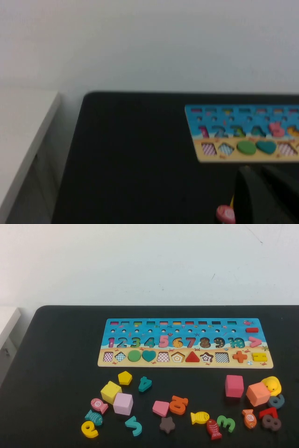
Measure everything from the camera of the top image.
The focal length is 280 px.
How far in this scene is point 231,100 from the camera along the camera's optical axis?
0.727m

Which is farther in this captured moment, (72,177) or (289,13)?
(289,13)

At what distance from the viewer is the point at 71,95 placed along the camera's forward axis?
74.6 centimetres

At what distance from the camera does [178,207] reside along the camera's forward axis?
1.509ft

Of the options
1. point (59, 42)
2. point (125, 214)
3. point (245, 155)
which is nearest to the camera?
point (125, 214)

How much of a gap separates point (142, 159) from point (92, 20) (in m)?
0.324

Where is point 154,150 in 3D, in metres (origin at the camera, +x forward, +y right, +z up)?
(0.564, 0.008, -0.073)

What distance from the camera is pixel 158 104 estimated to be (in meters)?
0.703

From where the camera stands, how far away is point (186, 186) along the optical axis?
0.495m

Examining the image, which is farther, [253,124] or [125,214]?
[253,124]

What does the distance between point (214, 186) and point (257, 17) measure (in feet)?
1.253

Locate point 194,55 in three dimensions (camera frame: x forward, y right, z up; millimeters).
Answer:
(684, 106, 142)

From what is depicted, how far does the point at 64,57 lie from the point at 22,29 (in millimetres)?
107

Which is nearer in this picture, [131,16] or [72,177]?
[72,177]

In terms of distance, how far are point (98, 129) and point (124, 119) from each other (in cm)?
6.4

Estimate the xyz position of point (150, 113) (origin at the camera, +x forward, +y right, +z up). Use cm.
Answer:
(66.8, -0.1, 0.1)

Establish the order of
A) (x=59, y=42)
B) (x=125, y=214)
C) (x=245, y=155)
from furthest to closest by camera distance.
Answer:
1. (x=59, y=42)
2. (x=245, y=155)
3. (x=125, y=214)

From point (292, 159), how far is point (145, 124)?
0.991 feet

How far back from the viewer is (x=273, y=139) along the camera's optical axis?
0.605m

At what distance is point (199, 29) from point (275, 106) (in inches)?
10.70

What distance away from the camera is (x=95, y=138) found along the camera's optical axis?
58.8cm

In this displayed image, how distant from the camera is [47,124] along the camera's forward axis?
25.26 inches

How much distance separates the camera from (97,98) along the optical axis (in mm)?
716
